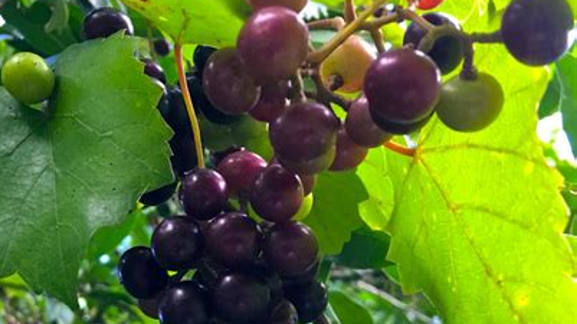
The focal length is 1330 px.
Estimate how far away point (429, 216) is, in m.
0.31
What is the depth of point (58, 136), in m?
0.30
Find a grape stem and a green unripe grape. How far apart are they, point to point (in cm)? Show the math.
Grape stem: at (376, 3), depth ≈ 26.2 cm
Green unripe grape: at (469, 102), depth ≈ 26.2 cm
Difference in the image plane ≈ 2.7 cm
Depth difference = 26.2 − 26.2 = 0.0 cm
Straight-line distance = √(difference in the image plane² + depth difference²) = √(2.7² + 0.0²) = 2.7 cm
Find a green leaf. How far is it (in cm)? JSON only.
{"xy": [55, 166], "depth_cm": 30.0}
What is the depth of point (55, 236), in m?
0.29
